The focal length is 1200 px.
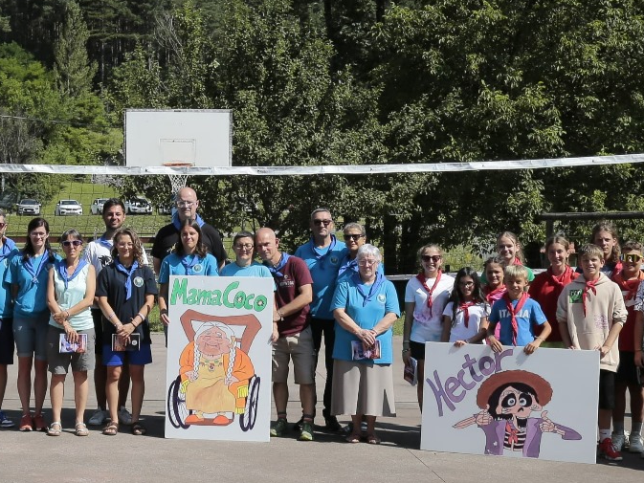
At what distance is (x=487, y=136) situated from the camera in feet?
87.0

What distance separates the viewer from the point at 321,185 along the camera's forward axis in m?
26.4

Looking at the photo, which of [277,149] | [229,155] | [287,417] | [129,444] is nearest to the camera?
[129,444]

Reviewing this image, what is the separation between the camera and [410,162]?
27.3 m

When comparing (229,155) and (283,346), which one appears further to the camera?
(229,155)

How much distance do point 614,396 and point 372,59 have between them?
2404cm

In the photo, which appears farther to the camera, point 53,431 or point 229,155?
point 229,155

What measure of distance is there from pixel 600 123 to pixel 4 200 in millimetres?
42520

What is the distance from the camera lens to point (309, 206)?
26521 mm

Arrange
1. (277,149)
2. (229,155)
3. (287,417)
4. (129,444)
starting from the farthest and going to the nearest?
(277,149)
(229,155)
(287,417)
(129,444)

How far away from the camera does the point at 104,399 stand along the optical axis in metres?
11.0

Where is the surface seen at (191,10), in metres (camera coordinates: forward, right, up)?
(30.62, -3.34, 5.91)

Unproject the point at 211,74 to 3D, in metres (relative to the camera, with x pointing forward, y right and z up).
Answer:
(28.61, -2.64, 3.99)

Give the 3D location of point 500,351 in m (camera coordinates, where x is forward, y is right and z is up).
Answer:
(9.76, 1.42, -0.88)

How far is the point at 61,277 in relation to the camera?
1020cm

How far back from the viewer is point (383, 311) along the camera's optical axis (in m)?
10.2

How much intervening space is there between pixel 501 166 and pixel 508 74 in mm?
12528

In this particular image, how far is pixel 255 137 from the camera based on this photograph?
27426 mm

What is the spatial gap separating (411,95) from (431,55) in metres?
2.42

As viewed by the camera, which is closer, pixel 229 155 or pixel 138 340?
pixel 138 340

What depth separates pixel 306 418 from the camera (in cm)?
1048

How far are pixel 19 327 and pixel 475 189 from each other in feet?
58.6

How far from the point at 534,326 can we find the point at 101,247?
13.2ft
